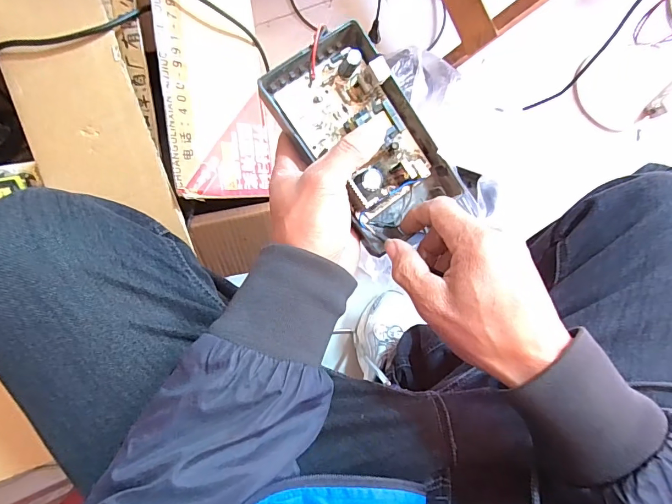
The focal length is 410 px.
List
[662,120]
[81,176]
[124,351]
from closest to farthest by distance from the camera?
[124,351], [81,176], [662,120]

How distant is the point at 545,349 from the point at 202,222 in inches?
14.89

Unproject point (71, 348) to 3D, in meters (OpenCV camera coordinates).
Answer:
(-0.165, 0.060, 0.253)

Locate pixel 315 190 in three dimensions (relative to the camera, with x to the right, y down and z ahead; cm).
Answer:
(-1.4, -4.2, 27.7)

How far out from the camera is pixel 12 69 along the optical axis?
0.445 m

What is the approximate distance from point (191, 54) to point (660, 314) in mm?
518

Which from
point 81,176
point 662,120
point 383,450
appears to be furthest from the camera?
point 662,120

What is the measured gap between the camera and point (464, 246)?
10.39 inches

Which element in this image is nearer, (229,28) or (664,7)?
(229,28)

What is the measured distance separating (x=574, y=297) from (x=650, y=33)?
815 mm

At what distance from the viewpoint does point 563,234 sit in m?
0.423

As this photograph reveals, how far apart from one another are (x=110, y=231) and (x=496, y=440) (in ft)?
1.095

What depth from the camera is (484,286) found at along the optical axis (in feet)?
0.832

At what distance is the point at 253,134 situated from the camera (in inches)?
18.57

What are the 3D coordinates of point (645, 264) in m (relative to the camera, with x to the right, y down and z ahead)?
(0.278, 0.011, 0.364)

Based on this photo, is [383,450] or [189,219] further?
[189,219]

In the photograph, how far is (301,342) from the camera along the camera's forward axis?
0.270 meters

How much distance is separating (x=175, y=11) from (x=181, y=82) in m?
0.074

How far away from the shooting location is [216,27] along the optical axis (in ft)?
1.478

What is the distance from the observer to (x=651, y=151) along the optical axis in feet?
2.734

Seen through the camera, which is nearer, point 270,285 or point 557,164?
point 270,285

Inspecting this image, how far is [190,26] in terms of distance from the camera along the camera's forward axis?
432mm

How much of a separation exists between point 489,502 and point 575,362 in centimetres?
15.1
